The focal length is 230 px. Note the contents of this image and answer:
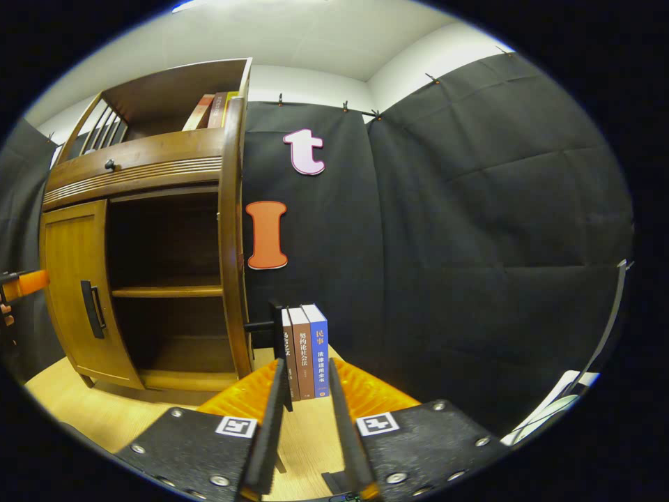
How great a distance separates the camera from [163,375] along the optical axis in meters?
0.392

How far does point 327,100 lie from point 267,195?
1394 millimetres

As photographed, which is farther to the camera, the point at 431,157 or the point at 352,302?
the point at 352,302

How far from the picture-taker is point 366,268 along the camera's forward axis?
1102 millimetres

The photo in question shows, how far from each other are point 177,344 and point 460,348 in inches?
42.85

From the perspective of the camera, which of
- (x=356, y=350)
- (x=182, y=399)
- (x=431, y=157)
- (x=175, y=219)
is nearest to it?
(x=182, y=399)

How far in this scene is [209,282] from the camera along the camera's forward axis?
505mm

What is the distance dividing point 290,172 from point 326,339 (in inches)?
34.40

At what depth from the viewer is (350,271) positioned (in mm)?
1078

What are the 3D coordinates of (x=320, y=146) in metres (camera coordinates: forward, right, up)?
(1.076, -0.052, 0.633)

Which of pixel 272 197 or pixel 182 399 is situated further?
pixel 272 197

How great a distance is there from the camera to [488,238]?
0.658 metres

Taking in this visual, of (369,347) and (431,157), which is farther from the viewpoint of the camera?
(369,347)

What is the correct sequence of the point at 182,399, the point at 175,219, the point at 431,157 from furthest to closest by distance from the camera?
the point at 431,157
the point at 175,219
the point at 182,399

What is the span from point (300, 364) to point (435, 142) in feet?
3.568

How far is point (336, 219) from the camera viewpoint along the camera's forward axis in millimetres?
1073

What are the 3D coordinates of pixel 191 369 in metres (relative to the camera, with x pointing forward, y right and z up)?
(0.465, -0.401, -0.401)

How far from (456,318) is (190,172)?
38.71 inches

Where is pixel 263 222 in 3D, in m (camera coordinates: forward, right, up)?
(0.965, -0.321, 0.151)

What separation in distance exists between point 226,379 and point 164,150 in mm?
669

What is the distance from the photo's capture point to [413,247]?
0.977 metres

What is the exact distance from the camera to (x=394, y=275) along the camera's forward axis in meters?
1.071

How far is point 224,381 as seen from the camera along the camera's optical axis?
443 millimetres
